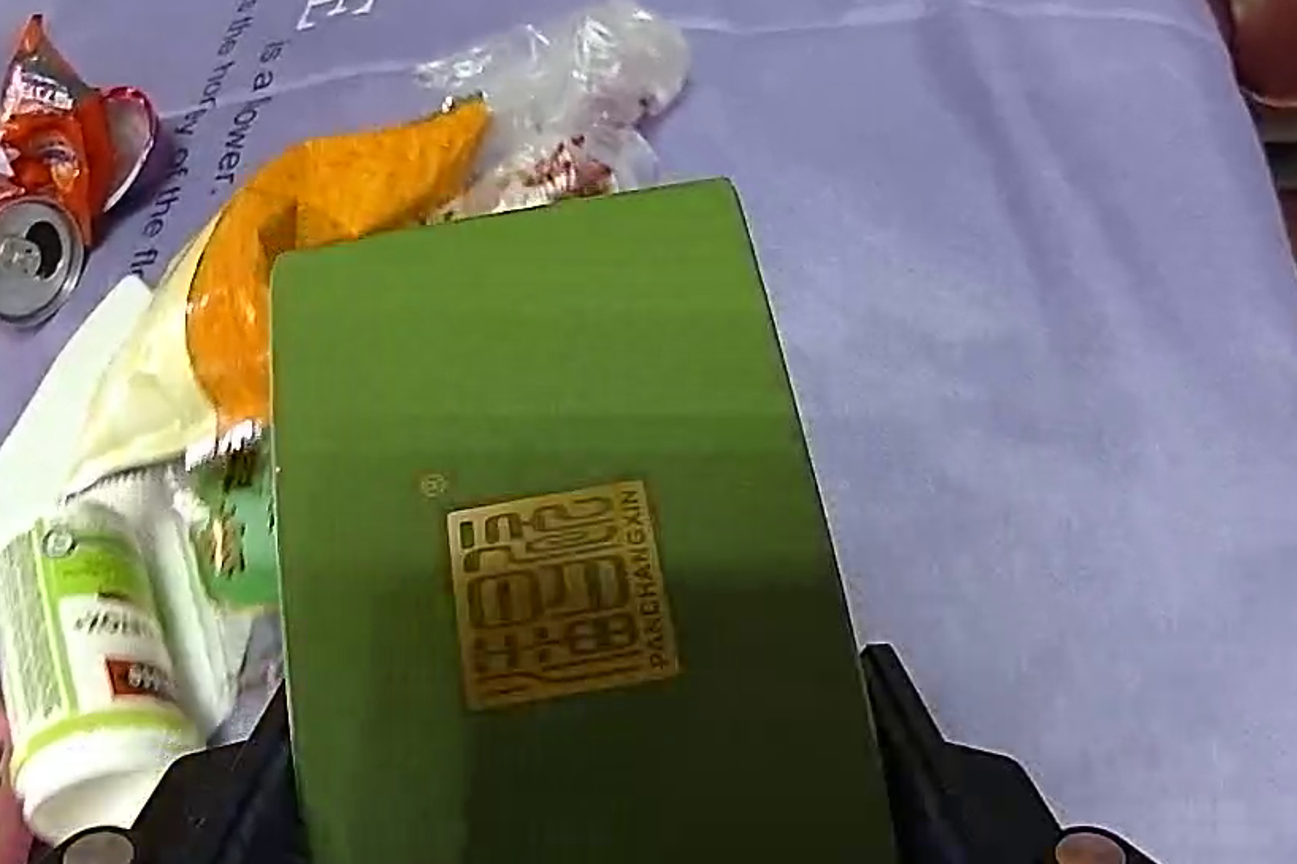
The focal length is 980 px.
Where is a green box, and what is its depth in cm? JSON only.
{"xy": [566, 607], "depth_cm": 9.8}
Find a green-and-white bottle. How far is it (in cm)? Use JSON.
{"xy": [91, 639], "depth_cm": 22.3}
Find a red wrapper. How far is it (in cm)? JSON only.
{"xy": [59, 113], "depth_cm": 32.2}
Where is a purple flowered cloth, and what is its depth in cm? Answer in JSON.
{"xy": [1010, 160], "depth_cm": 25.3}
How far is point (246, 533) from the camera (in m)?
0.235
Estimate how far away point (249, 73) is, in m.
0.390
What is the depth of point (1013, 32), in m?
0.274
